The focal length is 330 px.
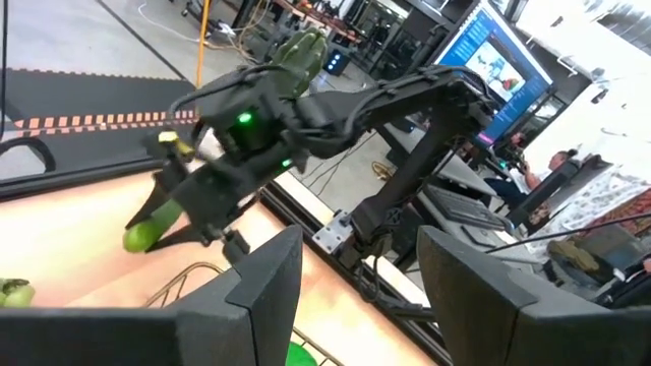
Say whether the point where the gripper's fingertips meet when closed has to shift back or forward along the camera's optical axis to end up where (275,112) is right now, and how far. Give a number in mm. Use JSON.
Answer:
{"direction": "forward", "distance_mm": 232}

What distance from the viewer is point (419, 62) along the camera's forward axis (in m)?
1.212

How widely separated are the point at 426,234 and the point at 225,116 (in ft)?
0.838

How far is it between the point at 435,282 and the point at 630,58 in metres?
5.486

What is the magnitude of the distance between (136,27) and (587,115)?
5510mm

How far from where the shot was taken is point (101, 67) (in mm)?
2304

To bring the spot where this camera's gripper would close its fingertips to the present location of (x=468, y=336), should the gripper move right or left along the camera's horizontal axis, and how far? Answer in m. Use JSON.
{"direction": "right", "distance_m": 0.022}

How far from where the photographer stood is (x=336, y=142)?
368 millimetres

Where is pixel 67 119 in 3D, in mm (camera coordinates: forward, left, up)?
(1729, 1383, 354)

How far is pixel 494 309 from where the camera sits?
0.063m

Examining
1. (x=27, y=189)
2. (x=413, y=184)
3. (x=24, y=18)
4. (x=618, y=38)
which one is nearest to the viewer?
(x=27, y=189)

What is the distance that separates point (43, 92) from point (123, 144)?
0.506 metres

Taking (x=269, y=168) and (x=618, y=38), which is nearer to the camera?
(x=269, y=168)

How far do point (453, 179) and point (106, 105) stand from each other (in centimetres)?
204.2

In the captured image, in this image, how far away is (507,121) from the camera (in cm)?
161.2

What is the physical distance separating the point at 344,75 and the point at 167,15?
2.815 m

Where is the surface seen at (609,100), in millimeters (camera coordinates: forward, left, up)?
(4222, -3654, 1116)

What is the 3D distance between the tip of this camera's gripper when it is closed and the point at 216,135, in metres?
0.257

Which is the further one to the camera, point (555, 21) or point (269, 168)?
point (555, 21)

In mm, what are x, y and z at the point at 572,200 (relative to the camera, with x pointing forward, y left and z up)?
(4465, -3344, -201)

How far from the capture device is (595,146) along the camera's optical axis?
439.0 cm

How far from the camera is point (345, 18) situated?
5145 mm

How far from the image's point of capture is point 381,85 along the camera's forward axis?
1.397 ft

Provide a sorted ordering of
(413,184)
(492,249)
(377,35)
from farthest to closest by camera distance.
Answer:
(377,35) > (492,249) > (413,184)

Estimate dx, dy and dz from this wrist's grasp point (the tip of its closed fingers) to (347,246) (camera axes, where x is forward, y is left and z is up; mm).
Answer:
(555, -29, -102)

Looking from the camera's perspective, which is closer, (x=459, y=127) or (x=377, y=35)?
(x=459, y=127)

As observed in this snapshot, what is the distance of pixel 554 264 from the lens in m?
3.706
